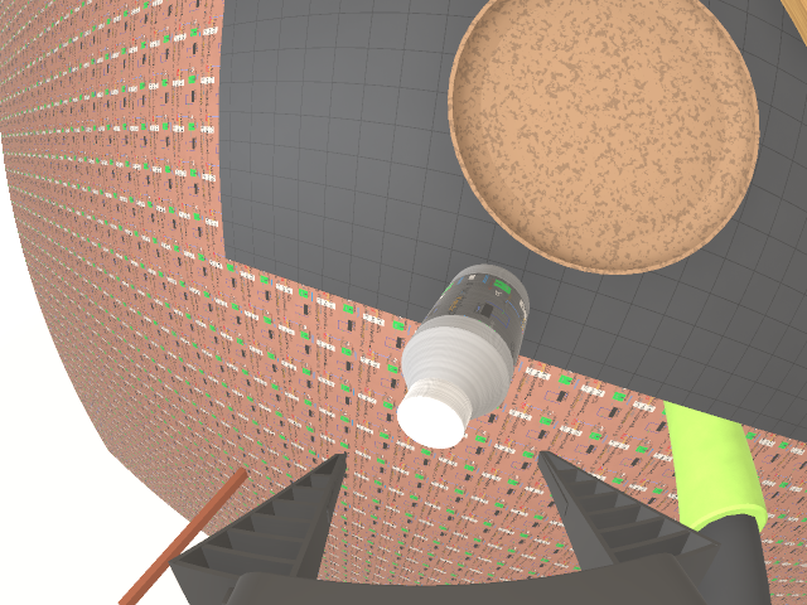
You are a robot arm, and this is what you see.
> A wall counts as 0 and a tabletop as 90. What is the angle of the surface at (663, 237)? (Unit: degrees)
59 deg
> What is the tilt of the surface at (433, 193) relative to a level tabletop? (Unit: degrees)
0 deg
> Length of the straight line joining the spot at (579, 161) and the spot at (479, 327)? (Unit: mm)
106mm
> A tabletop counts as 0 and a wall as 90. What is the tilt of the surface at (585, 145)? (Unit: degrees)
0 deg
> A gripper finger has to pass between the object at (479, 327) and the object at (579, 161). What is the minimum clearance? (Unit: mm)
26mm
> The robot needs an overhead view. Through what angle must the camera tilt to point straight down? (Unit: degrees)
36 deg
